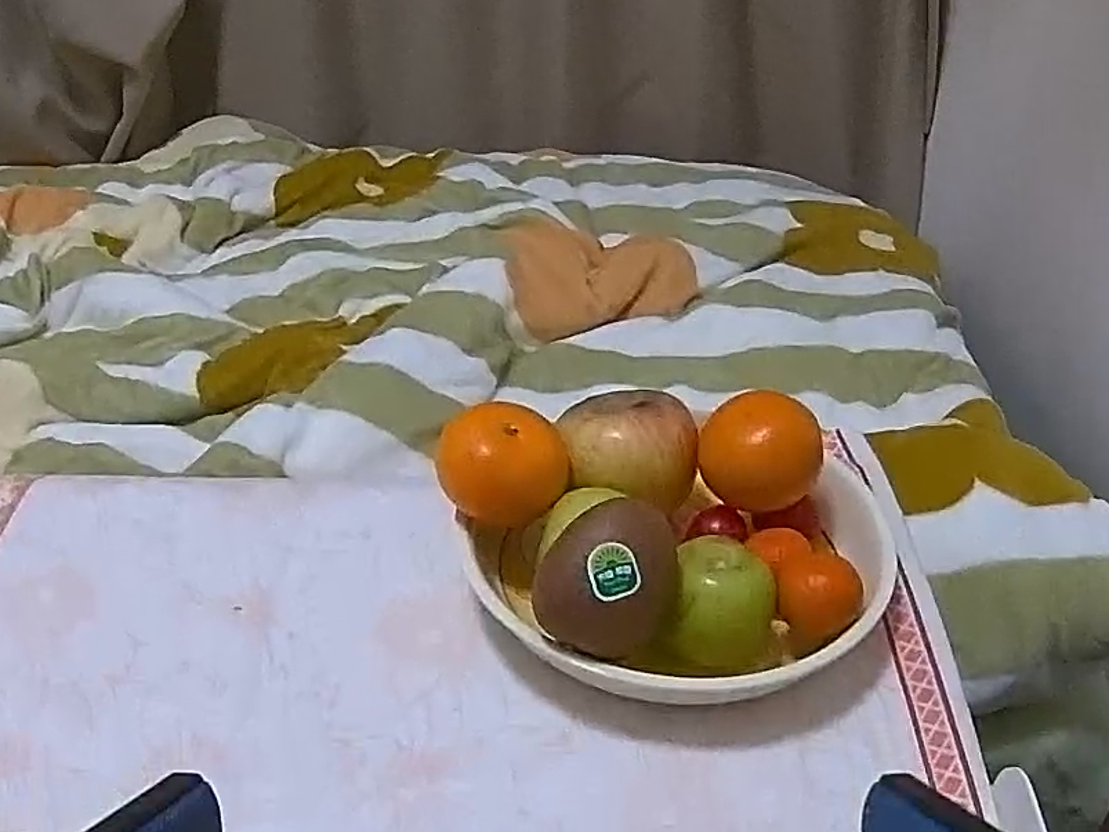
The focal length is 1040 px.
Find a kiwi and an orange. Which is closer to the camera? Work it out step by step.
Kiwi: pixel (606, 585), depth ≈ 38.2 cm
Orange: pixel (761, 454), depth ≈ 45.5 cm
Compare the depths: 38.2 < 45.5
Closer: kiwi
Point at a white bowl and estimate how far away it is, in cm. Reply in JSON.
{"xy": [500, 560], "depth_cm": 47.0}
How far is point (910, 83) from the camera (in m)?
1.341
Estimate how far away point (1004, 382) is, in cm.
122.1
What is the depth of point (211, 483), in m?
0.544
